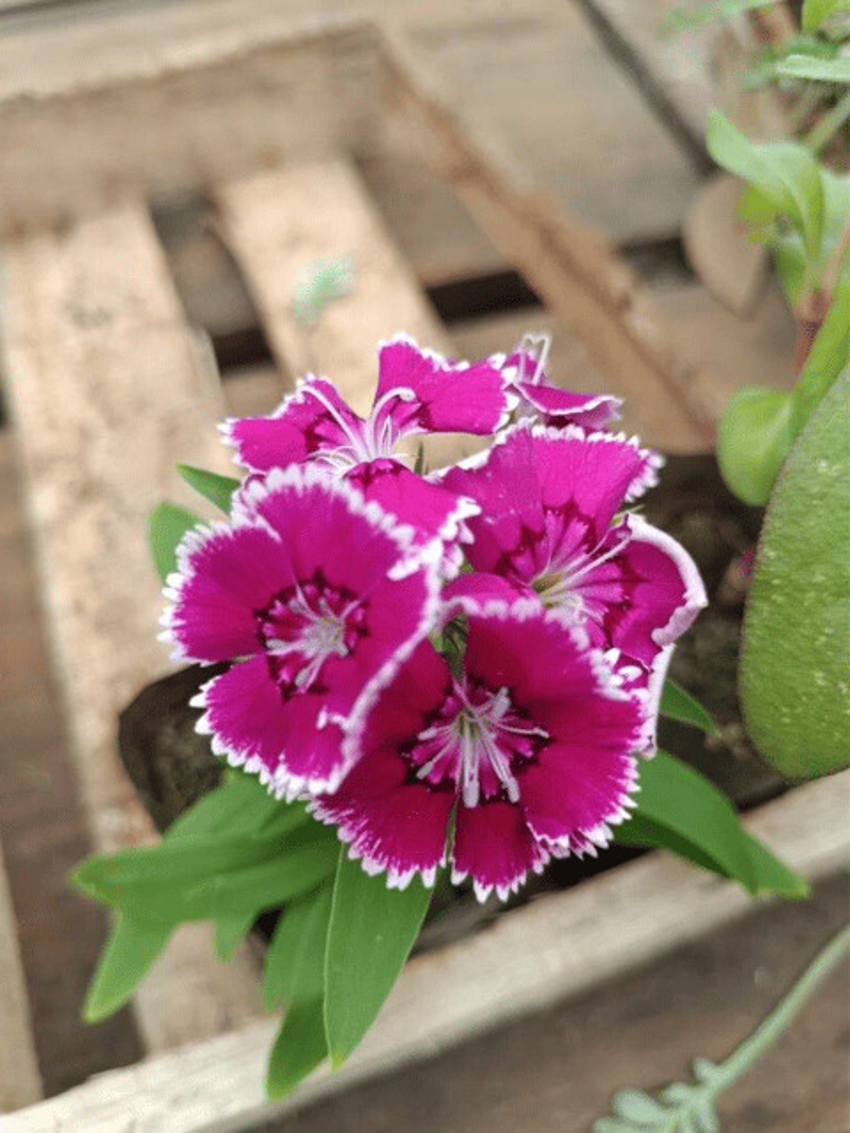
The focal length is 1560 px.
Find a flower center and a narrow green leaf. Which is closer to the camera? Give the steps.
Flower center: pixel (480, 746), depth ≈ 20.5 cm
Narrow green leaf: pixel (208, 877), depth ≈ 24.5 cm
Comparison: 20.5 < 24.5
Answer: flower center
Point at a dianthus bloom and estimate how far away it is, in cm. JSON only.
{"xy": [422, 648], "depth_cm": 19.2}
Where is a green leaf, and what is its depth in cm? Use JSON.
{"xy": [365, 949], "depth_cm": 22.8}
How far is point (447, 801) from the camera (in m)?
0.205
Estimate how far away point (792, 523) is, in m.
0.236
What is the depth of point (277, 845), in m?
0.253
